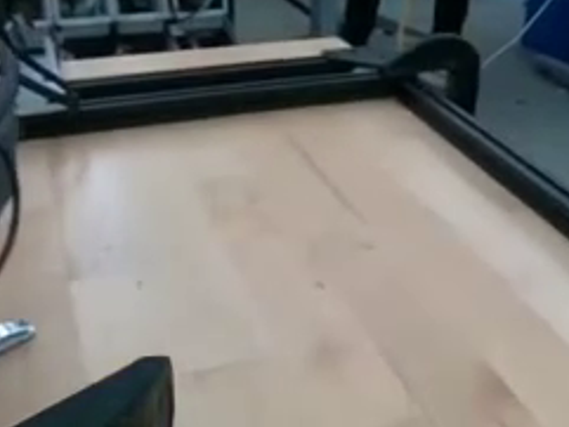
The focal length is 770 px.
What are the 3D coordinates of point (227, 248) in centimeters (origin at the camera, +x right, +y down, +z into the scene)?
(-3.4, 2.2, 46.8)

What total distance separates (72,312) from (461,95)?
0.44m

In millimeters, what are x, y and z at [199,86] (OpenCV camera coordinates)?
(-72, -109, 671)

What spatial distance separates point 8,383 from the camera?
14.28 inches

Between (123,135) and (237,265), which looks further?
(123,135)

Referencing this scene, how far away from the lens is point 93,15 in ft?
7.12

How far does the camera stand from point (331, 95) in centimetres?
67.7

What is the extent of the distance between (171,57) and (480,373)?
49.7 centimetres

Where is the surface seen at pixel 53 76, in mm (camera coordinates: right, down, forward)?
(-182, -107, 618)

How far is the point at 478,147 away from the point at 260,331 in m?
0.26

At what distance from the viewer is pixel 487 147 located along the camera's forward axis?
566mm

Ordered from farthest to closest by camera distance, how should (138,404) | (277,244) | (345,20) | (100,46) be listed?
(345,20), (100,46), (277,244), (138,404)

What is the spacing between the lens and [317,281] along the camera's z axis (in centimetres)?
43.7

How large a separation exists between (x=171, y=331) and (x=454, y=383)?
147mm

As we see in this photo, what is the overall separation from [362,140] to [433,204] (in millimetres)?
113

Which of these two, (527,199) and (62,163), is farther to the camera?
(62,163)

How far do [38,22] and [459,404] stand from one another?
6.623 feet

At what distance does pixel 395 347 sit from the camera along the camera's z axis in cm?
38.5

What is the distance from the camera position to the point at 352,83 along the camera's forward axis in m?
0.68

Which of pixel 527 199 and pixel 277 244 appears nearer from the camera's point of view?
pixel 277 244

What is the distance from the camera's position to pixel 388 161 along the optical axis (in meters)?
0.58

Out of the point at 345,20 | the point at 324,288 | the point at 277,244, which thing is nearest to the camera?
the point at 324,288

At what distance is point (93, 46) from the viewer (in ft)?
7.24
